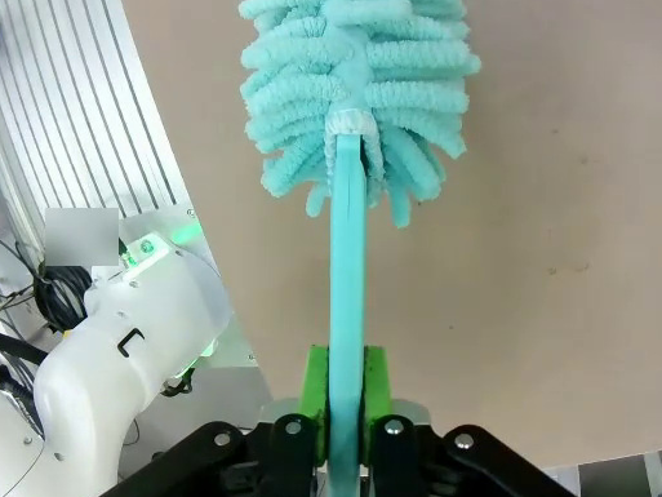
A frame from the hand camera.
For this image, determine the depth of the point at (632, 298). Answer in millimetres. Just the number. 279
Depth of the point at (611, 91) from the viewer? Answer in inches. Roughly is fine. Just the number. 9
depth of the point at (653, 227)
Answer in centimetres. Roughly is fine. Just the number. 26
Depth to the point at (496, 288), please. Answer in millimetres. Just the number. 316
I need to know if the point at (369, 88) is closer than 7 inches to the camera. yes
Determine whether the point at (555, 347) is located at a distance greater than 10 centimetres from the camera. yes
